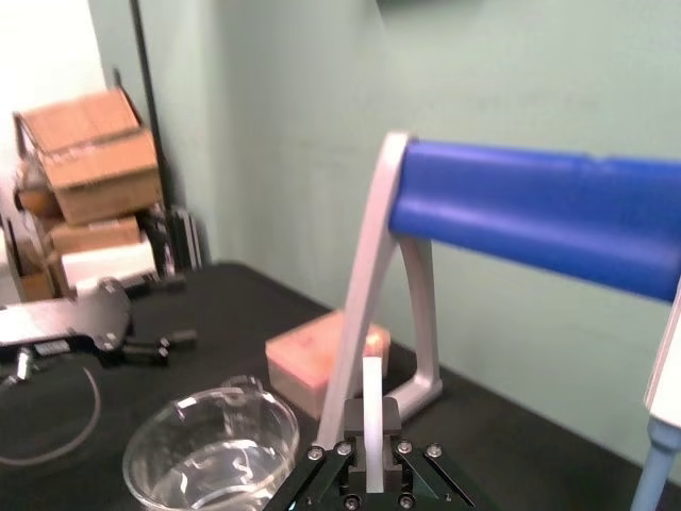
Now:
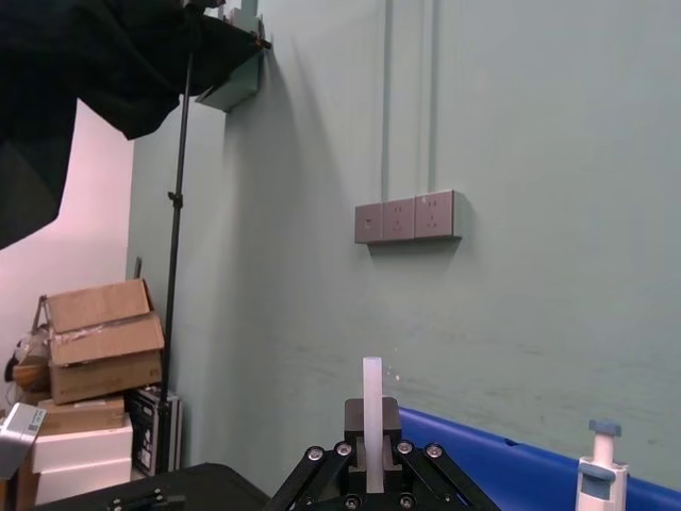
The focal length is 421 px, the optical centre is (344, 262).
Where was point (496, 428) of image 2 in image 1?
hidden
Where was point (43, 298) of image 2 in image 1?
[16, 116]
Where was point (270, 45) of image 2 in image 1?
out of view
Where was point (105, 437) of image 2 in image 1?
[126, 252]
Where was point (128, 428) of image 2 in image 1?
[146, 244]
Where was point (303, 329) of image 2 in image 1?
[305, 120]
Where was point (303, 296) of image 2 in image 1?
[302, 80]
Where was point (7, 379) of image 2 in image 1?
[19, 208]
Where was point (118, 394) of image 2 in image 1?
[130, 215]
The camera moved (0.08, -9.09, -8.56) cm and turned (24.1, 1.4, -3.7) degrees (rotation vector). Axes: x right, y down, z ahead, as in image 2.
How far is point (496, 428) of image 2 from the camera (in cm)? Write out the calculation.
Same point in image 1: hidden, so can't triangulate
Depth ≈ 72.4 cm
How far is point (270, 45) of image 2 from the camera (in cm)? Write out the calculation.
Same point in image 1: out of view, so can't triangulate
Depth ≈ 137.0 cm
